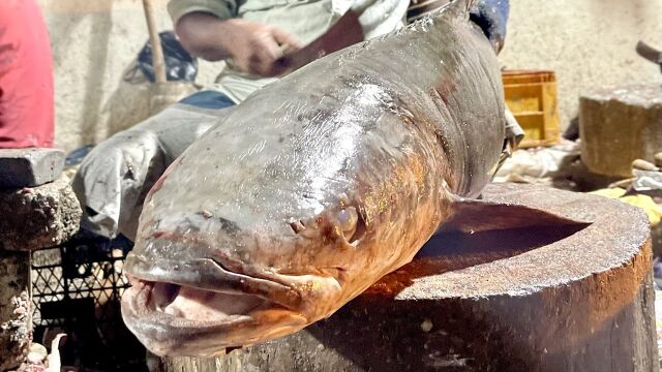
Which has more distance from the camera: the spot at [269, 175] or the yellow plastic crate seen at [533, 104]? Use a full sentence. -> Between the yellow plastic crate seen at [533, 104] and the spot at [269, 175], the more distant from the lens is the yellow plastic crate seen at [533, 104].
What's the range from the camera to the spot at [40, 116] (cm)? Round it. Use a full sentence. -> From the viewpoint of this photo, the spot at [40, 116] is 268 centimeters away.
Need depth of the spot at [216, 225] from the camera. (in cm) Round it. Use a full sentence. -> Measured from the camera, the spot at [216, 225] is 122 centimeters away.
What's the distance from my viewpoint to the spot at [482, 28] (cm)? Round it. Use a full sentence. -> The distance between the lens and the spot at [482, 28] is 180 centimeters.
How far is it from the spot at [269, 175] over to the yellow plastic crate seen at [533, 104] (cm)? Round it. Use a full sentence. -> Between the spot at [269, 175] and the yellow plastic crate seen at [533, 104], the distance is 292 centimeters.
